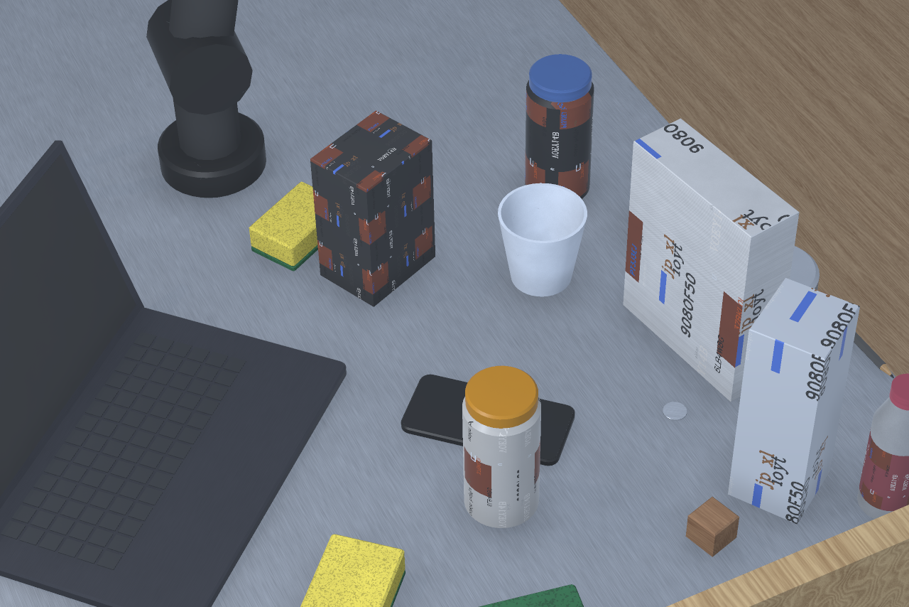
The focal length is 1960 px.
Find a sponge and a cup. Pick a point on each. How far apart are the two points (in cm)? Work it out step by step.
Sponge: pixel (287, 229), depth ≈ 194.9 cm
Cup: pixel (542, 223), depth ≈ 193.9 cm
Difference in the image plane ≈ 25.3 cm
Depth difference = 194.9 − 193.9 = 1.0 cm
Distance = √(difference in the image plane² + depth difference²) = √(25.3² + 1.0²) = 25.3 cm
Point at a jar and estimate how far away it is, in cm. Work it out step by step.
Position in the image: (501, 446)
Opposite edges: (463, 447), (540, 447)
Apparent size = 540 − 463 = 77 px
Physical size ≈ 6.5 cm
Depth = focal length × physical size ÷ apparent size = 1960 × 6.5 ÷ 77 = 165.5 cm
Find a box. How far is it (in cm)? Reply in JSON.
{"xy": [792, 399], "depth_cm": 161.7}
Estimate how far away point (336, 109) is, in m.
2.13
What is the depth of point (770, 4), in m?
3.32
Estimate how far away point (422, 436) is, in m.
1.79
